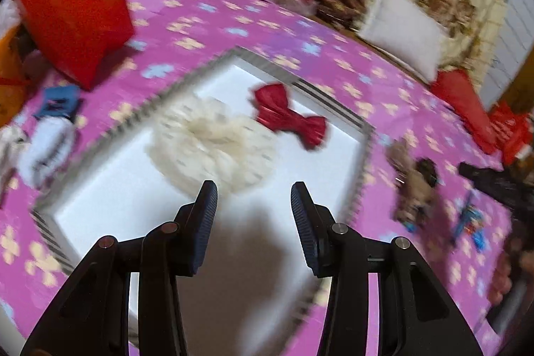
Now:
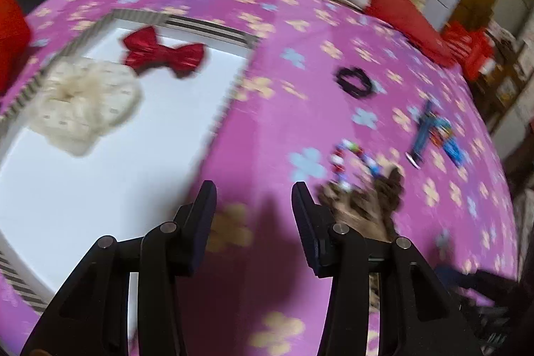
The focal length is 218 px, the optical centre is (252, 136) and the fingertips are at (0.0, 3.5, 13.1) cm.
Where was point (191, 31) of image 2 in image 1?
[315, 100]
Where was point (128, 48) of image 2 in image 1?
[258, 101]
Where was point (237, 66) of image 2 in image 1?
[353, 149]
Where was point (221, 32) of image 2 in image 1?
[341, 110]
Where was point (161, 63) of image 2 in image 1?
[291, 129]
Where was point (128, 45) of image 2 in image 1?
[260, 99]
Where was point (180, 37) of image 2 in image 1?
[305, 104]
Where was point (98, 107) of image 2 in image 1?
[241, 168]
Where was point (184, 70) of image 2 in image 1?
[312, 142]
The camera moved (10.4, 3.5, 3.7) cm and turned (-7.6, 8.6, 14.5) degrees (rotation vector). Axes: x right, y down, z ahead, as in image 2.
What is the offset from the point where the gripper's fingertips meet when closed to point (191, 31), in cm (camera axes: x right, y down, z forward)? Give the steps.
Match in image 1: (315, 100)
Lens distortion: too large to triangulate
Depth by eye ≈ 25.0 cm
Right of the camera ≈ -7.8 cm
Down from the camera ≈ -13.5 cm
From the fingertips = (right, down, depth) - fingertips = (-7.8, -13.5, 25.0) - (0.0, 3.5, 13.1) = (-7.8, -17.0, 11.9) cm
Between the fingers? no
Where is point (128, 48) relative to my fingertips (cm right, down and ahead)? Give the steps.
Match in image 1: (258, 101)
Lens distortion: too large to triangulate
Depth by eye ≈ 21.7 cm
Right of the camera ≈ -15.1 cm
Down from the camera ≈ -10.7 cm
From the fingertips = (right, down, depth) - fingertips = (-15.1, -10.7, 21.7) - (0.0, 3.5, 13.1) = (-15.1, -14.2, 8.6) cm
Between the fingers? no
